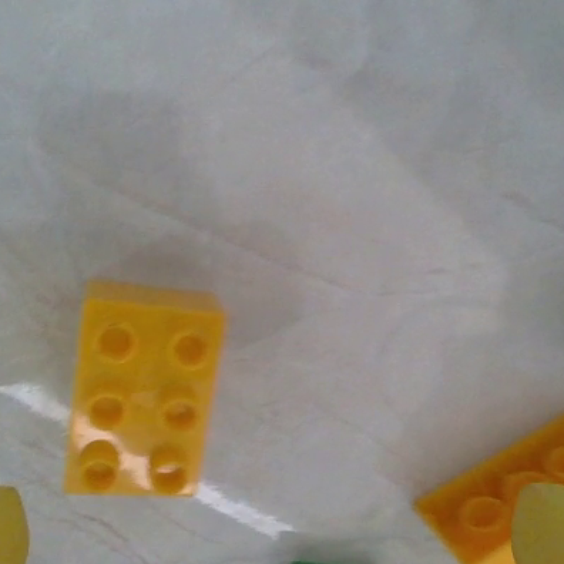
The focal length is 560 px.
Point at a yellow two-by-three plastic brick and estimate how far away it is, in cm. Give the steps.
Position in the image: (138, 389)
Edges: (133, 494), (156, 288)
Apparent span = √((156 − 133)² + (494 − 288)²) = 207 px
Actual span ≈ 4.9 cm
Depth = focal length × actual span ÷ apparent span = 560 × 4.9 ÷ 207 = 13.3 cm
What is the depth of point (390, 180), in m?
0.15
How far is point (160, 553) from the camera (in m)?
0.16
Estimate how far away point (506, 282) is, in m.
0.17
